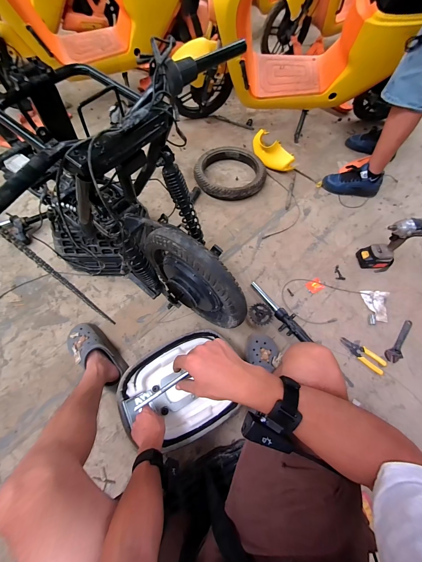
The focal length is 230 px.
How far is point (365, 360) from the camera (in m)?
0.83
